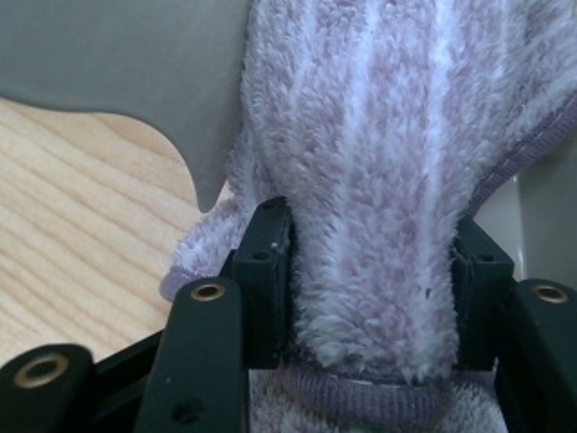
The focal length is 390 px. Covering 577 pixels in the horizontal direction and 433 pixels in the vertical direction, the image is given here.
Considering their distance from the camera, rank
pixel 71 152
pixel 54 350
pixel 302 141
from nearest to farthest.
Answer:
pixel 54 350
pixel 302 141
pixel 71 152

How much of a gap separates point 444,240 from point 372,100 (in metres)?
0.03

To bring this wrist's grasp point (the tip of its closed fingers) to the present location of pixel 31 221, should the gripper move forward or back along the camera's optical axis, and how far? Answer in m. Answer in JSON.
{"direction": "forward", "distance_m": 0.023}

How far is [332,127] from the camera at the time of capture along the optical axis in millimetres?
81

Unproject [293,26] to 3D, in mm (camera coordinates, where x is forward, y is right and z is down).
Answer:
(87, 1, -42)

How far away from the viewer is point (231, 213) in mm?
106

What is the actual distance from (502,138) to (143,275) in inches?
4.25

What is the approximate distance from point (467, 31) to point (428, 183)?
0.03 metres

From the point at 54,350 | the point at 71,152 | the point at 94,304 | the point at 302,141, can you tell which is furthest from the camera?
the point at 71,152

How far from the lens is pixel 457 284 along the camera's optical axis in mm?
75

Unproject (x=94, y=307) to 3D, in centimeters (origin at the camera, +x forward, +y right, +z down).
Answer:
(12.1, -5.7, 2.7)

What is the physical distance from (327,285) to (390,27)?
5.5 cm

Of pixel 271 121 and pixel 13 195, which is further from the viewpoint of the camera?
pixel 13 195

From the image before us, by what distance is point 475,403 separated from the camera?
0.243 ft

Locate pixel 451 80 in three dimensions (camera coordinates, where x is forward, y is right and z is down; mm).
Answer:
(78, 34, -28)

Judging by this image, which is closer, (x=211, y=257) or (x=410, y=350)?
(x=410, y=350)

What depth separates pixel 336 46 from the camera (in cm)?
8.3

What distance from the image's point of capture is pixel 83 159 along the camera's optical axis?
145mm

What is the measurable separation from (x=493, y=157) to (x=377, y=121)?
3.1 cm

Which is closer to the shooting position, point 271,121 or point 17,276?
point 271,121

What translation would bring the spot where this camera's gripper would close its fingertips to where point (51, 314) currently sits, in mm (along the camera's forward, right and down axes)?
(9, -88, 22)

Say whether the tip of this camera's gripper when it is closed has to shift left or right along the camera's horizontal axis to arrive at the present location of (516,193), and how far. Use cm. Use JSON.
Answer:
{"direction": "right", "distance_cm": 5.9}

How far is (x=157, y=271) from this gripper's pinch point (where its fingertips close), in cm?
6.2

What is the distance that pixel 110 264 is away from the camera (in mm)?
127

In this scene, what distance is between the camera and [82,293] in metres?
0.12

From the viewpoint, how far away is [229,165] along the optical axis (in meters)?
0.10
